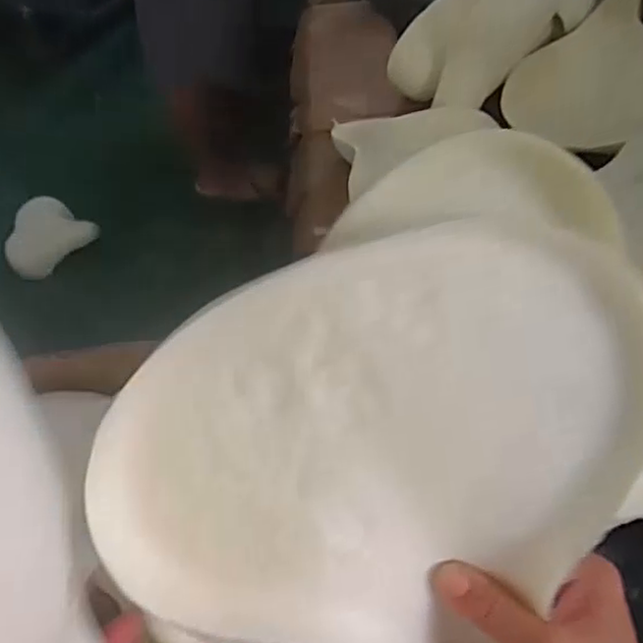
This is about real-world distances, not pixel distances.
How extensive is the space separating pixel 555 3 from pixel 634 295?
0.750 m

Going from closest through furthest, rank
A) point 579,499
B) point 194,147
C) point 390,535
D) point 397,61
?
1. point 579,499
2. point 390,535
3. point 397,61
4. point 194,147

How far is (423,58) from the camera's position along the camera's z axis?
94.0cm

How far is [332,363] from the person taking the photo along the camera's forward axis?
304mm

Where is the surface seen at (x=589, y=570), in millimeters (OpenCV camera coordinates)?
(128, 119, 325)

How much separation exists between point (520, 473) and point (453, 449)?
0.099ft

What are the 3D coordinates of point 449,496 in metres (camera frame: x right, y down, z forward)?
(0.058, 0.079, 0.306)

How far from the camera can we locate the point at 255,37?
54.63 inches

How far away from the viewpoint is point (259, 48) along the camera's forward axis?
4.601 feet

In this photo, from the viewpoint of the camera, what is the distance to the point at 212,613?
300 millimetres

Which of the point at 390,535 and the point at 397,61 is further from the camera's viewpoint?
the point at 397,61

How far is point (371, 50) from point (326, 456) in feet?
3.133

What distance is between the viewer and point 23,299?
173.0 cm

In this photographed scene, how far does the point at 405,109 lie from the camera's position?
3.322 ft

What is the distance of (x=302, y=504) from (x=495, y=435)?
92 millimetres

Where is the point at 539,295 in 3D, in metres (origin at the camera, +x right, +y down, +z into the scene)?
(0.092, -0.011, 0.286)

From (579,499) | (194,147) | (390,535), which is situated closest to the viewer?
(579,499)

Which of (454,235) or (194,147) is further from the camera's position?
(194,147)

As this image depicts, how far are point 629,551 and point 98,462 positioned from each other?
1.708 ft

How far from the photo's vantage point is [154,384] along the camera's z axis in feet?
0.963

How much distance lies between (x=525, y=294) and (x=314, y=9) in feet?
3.326

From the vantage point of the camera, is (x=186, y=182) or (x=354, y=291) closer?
(x=354, y=291)

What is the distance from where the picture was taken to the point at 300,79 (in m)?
1.140
